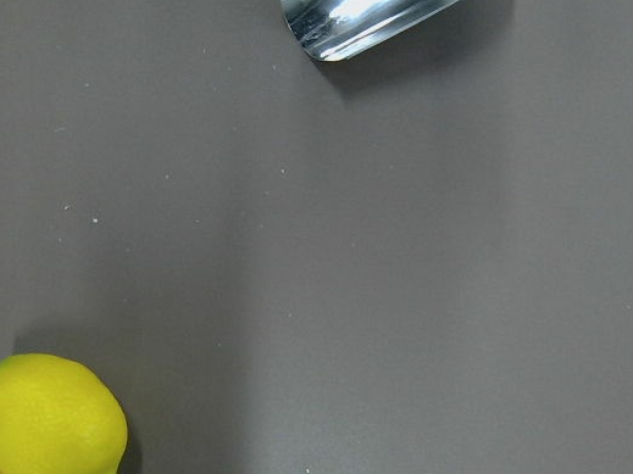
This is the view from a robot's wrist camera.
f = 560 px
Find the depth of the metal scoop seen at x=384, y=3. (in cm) 32.2 cm
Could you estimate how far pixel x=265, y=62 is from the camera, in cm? 34.4 cm
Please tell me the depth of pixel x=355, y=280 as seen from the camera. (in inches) 13.3 in
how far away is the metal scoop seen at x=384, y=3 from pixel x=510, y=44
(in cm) 8.0 cm
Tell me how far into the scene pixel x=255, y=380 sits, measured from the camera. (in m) 0.339 m
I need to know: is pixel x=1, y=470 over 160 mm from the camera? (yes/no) yes
